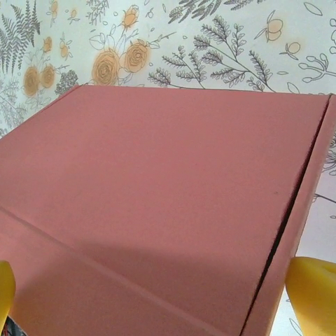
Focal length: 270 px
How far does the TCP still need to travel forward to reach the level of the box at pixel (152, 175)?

36 mm

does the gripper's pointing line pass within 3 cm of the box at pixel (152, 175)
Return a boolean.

true

